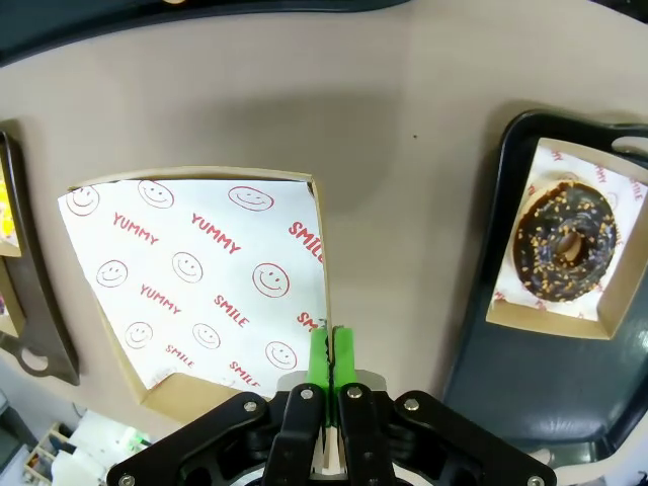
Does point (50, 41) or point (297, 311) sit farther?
point (50, 41)

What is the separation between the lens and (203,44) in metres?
0.248

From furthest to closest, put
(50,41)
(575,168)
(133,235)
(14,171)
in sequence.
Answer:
(14,171), (50,41), (575,168), (133,235)

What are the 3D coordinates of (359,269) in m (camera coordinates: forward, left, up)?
(0.307, -0.029, -0.015)

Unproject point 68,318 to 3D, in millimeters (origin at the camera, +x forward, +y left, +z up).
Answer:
(416, 354, -92)

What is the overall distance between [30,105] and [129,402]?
1.405 ft

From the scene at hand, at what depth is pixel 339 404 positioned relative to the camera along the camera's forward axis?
103mm

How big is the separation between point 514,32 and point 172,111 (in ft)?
0.905

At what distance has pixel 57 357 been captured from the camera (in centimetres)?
46.6

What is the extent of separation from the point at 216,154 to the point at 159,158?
0.058 metres

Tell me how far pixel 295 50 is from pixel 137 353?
9.12 inches

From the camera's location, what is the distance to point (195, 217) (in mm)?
146

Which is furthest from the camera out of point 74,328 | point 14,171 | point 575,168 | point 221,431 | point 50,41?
point 74,328

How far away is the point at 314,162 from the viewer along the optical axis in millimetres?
275

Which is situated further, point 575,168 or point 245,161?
point 245,161

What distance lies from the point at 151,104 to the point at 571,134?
33.5 cm

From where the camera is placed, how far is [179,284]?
0.544 ft

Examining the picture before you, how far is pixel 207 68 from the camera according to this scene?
256 millimetres

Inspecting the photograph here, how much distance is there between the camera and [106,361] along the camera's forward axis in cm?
43.6

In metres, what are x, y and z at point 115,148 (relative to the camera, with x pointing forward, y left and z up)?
(0.298, 0.196, 0.098)

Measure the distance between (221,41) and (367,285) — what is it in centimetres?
23.4

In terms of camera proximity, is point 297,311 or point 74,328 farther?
point 74,328

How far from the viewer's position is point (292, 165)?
0.916 ft
